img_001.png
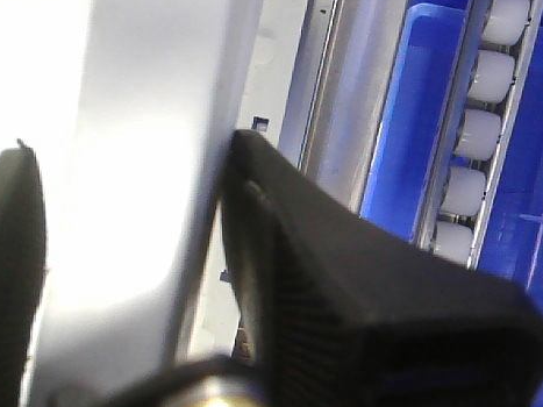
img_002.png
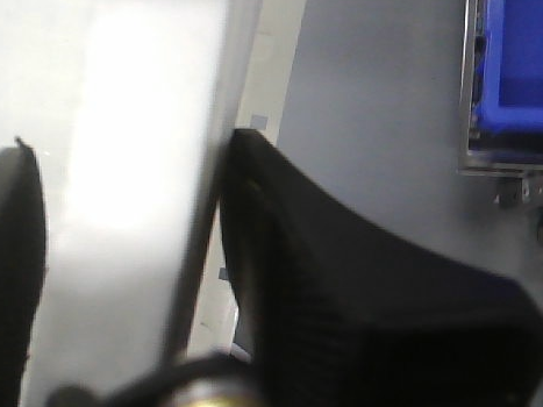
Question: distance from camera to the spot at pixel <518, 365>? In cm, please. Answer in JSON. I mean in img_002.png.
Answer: {"result_cm": 6.3}

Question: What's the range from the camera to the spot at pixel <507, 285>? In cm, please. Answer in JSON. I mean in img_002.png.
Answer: {"result_cm": 6.6}

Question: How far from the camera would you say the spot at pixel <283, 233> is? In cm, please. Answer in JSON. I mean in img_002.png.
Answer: {"result_cm": 8.5}

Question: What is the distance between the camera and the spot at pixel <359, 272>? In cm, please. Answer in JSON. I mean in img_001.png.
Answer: {"result_cm": 6.9}

